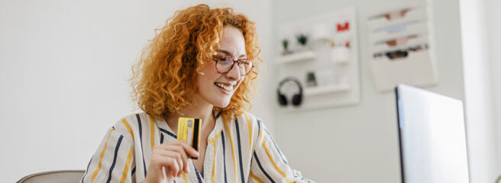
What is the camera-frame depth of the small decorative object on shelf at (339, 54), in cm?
274.2
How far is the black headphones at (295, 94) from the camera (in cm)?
300.4
